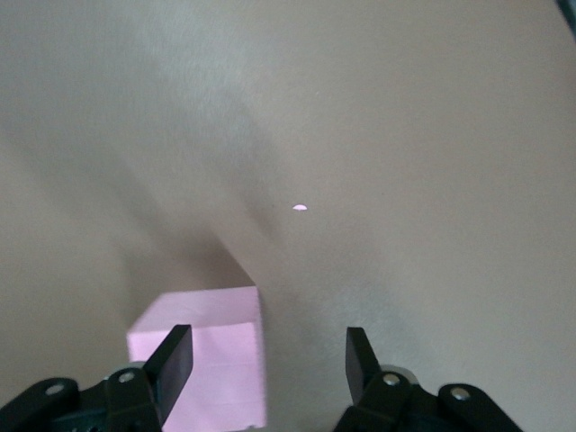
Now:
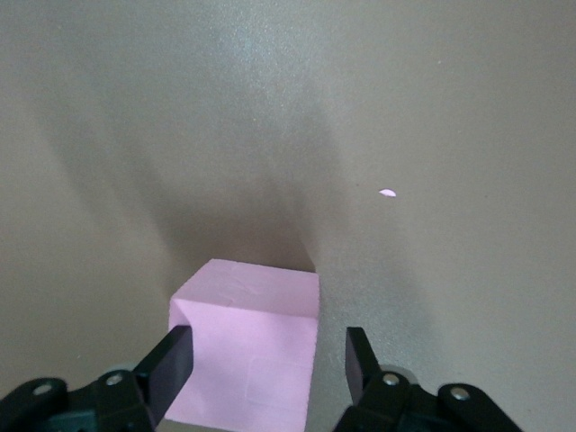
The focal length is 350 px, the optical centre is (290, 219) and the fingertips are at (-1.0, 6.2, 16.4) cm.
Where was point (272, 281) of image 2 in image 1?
[216, 300]
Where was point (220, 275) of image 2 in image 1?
[170, 306]
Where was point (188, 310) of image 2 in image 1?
[144, 341]
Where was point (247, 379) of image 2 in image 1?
[207, 384]
